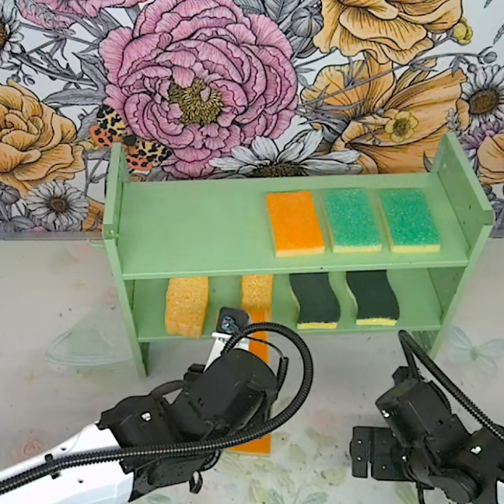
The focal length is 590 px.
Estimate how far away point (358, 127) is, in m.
1.093
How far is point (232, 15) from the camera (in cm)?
94.0
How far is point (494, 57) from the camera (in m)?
0.997
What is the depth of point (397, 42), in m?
0.978
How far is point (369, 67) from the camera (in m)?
1.007
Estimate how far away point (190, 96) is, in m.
1.049
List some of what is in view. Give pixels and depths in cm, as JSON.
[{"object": "orange scrub sponge top", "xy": [297, 231], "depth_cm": 84.2}]
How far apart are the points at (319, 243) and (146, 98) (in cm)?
44.1
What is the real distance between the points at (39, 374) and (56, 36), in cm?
56.6
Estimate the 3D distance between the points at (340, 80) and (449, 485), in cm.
70.3
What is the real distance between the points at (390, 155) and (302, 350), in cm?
66.7
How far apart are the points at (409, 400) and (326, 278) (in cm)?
35.5
